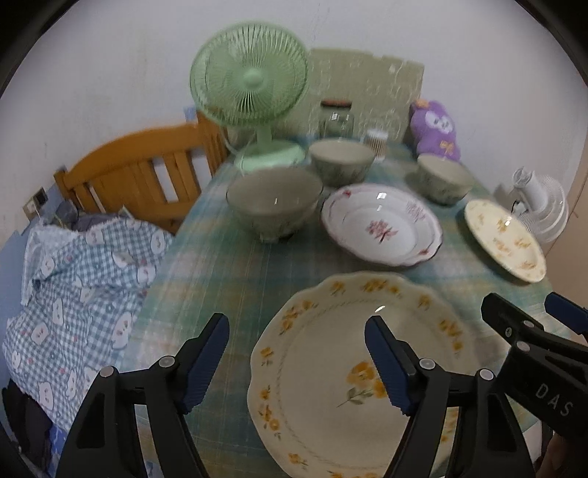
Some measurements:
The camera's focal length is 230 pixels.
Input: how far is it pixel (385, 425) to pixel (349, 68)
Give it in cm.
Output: Around 69.3 centimeters.
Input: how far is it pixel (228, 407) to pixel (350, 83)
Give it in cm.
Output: Around 69.1 centimeters.
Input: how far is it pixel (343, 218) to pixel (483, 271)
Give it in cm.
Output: Around 24.1 centimeters.
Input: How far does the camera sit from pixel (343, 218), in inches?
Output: It's roughly 13.0 inches from the lens.
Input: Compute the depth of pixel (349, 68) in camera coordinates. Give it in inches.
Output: Depth: 16.6 inches.
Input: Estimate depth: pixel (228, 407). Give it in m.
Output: About 0.170 meters from the camera.
